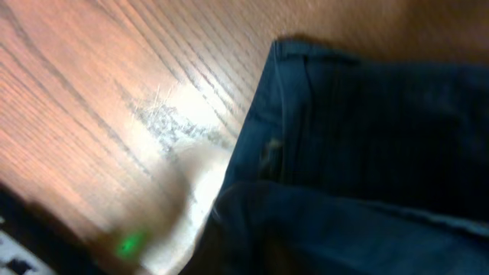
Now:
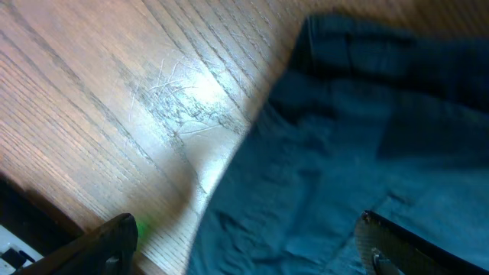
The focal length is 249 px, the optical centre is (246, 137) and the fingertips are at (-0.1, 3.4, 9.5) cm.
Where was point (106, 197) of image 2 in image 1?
[106, 208]
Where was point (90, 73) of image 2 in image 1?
[95, 96]
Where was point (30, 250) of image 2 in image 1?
[33, 259]
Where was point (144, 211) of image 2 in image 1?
[140, 221]
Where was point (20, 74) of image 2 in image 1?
[31, 96]
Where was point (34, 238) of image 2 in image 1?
[38, 248]
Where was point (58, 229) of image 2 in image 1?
[59, 239]
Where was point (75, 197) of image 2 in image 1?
[76, 208]
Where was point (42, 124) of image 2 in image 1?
[49, 141]
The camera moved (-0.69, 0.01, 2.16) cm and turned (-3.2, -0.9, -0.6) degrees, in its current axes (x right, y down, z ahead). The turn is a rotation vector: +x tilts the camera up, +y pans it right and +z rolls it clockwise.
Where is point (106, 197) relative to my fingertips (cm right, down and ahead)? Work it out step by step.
Same point in image 1: (106, 208)
Lens distortion: small
Corrected for the turn = (106, 208) rotated by (3.2, 0.9, 0.6) degrees = (112, 191)
Parallax in x = 112 - 106 = 6 px, too small to triangulate
Depth ~ 20.7 cm
Right of the camera = (x - centre x) * depth / focal length = (106 - 246) * 20.7 / 249 = -11.6 cm
Down from the camera = (y - centre y) * depth / focal length = (197 - 137) * 20.7 / 249 = 5.0 cm
Offset = (right, down, depth) - fingertips = (-11.6, 5.0, 20.7) - (-0.1, 3.4, 9.5) = (-11.5, 1.6, 11.2) cm
If I closed now, would that point be between the fingertips? no
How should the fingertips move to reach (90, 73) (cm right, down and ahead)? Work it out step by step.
Same point in image 1: (95, 96)
Lens distortion: small
Corrected for the turn = (95, 96) rotated by (3.2, 0.9, 0.6) degrees = (99, 80)
Parallax in x = 99 - 90 = 9 px, too small to triangulate
Depth ~ 16.6 cm
Right of the camera = (x - centre x) * depth / focal length = (90 - 246) * 16.6 / 249 = -10.4 cm
Down from the camera = (y - centre y) * depth / focal length = (73 - 137) * 16.6 / 249 = -4.3 cm
Offset = (right, down, depth) - fingertips = (-10.4, -4.3, 16.6) - (-0.1, 3.4, 9.5) = (-10.3, -7.7, 7.1) cm
If I closed now, would that point be between the fingertips? no
